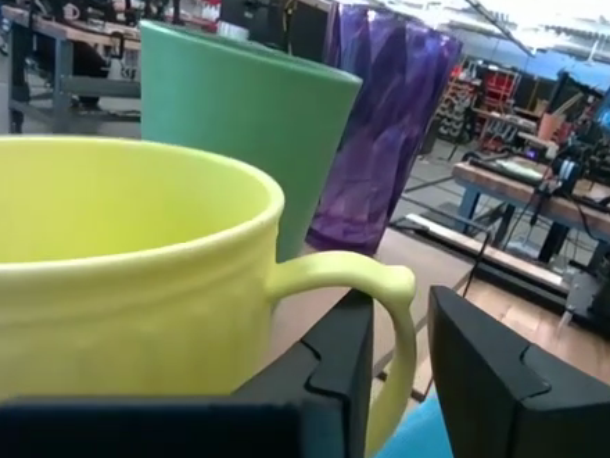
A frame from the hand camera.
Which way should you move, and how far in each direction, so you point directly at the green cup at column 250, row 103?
Left by 5 cm; up by 4 cm
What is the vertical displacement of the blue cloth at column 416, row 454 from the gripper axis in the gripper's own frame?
Down by 20 cm
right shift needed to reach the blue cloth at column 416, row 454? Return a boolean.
True
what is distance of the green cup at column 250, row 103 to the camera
15 cm
